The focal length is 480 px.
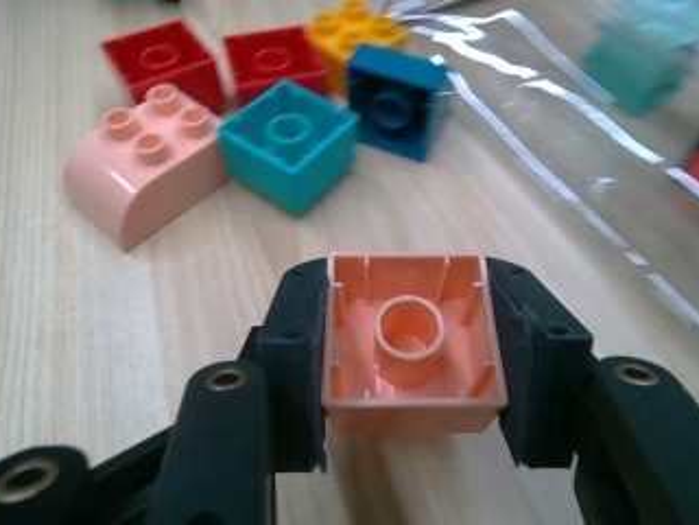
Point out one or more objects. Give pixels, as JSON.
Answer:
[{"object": "hollow peach brick", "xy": [413, 342]}]

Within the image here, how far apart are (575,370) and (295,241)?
98mm

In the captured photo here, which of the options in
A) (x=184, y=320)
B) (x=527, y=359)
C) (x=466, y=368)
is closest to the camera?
(x=527, y=359)

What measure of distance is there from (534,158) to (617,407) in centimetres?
13.0

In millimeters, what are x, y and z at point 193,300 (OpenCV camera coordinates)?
(-45, 11, 139)

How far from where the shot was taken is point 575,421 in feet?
0.235

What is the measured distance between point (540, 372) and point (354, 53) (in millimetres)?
123

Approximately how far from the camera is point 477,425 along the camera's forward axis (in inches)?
3.28

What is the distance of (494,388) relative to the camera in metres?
0.081

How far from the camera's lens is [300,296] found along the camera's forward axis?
0.085m

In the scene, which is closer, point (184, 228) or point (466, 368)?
point (466, 368)

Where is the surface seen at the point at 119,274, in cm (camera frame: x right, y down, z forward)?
(-6.9, 0.4, 14.4)

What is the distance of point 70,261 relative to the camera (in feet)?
0.480

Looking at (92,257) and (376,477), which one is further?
(92,257)

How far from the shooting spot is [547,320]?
73 mm

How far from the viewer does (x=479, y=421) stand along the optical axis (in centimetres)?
8.2

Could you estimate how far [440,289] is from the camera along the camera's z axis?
0.101m

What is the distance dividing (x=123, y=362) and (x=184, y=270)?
3.1 cm
